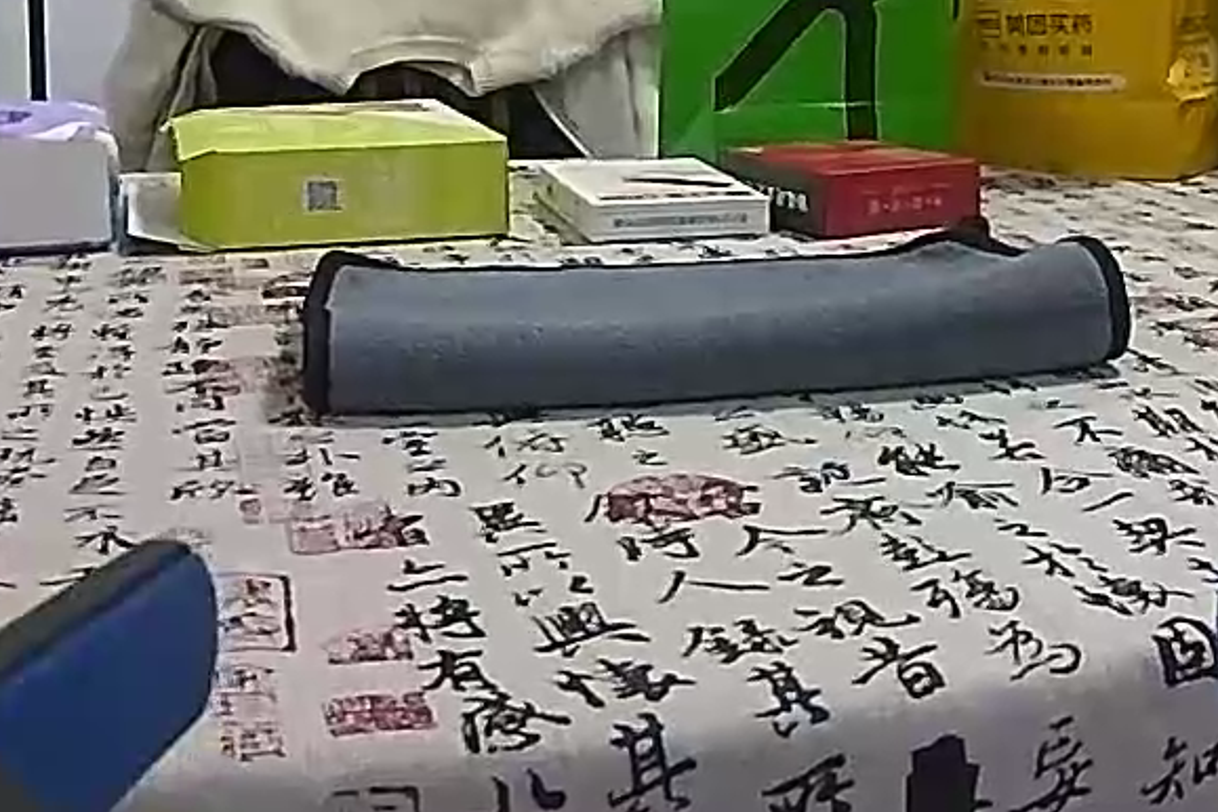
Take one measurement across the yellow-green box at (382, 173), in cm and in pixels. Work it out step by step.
Physical size: about 17.2 cm
Edge pixels: (176, 180), (508, 169)
Size in the image = sqrt((508 - 176)^2 + (180 - 169)^2) = 332 px
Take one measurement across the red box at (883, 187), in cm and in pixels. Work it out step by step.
Physical size: about 12.0 cm
Edge pixels: (766, 194), (980, 183)
Size in the image = sqrt((980 - 766)^2 + (194 - 183)^2) = 214 px
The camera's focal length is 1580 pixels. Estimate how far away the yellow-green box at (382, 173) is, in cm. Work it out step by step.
Depth = focal length * physical size / size in the image = 1580 * 17.2 / 332 = 81.9 cm
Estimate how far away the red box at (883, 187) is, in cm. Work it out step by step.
Depth = focal length * physical size / size in the image = 1580 * 12.0 / 214 = 88.6 cm
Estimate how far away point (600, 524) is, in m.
0.42
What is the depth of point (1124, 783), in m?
0.34
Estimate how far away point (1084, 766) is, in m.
0.33
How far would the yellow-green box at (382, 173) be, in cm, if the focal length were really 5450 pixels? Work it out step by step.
Depth = focal length * physical size / size in the image = 5450 * 17.2 / 332 = 282.3 cm
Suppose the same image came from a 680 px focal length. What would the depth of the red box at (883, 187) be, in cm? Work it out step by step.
Depth = focal length * physical size / size in the image = 680 * 12.0 / 214 = 38.1 cm
